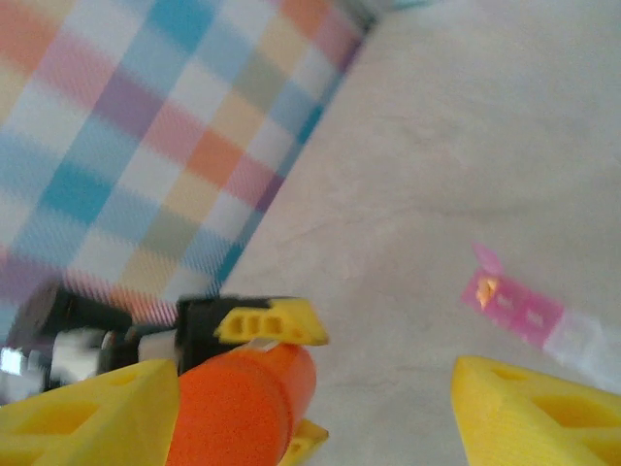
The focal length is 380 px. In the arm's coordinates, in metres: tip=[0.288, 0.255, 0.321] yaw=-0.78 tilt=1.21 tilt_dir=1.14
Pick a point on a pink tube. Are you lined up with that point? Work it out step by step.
Pink tube: pixel (514, 306)
Going straight down, the gripper lands at: (597, 460)
Error right in the image ~ -0.014 m
Error up in the image ~ 0.119 m
Image right, in the arm's axes = (cos(yaw), sin(yaw)) = (cos(-0.78), sin(-0.78)) = (0.711, -0.703)
Image up, in the arm's axes = (-sin(yaw), cos(yaw)) = (0.703, 0.711)
Move = error right * image right + error up * image up = -0.014 * (0.711, -0.703) + 0.119 * (0.703, 0.711) = (0.074, 0.094) m
Goal = tip + move = (0.288, 0.255) + (0.074, 0.094) = (0.362, 0.349) m
Length of the move = sqrt(0.074**2 + 0.094**2) = 0.120 m
Lined up (within 0.02 m)? 0.120 >= 0.02, so no
